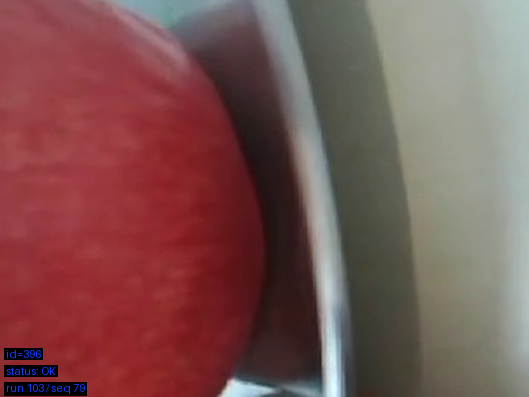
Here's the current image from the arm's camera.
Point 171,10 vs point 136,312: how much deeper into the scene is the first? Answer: 3.6 cm
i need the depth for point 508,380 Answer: 10.0 cm
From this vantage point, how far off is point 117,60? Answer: 10.3 cm
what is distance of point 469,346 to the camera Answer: 10.4 cm
